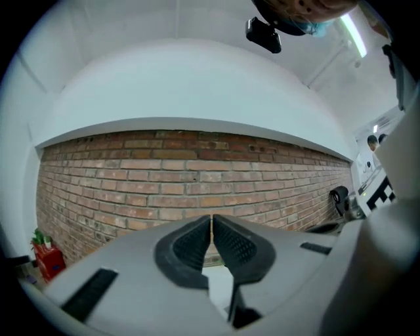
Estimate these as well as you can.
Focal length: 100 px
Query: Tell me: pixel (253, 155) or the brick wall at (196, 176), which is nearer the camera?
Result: brick wall at (196, 176)
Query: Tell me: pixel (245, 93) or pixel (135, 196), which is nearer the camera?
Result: pixel (135, 196)
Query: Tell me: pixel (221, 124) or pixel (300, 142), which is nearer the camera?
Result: pixel (221, 124)
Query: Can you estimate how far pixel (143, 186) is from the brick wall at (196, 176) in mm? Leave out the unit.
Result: 259
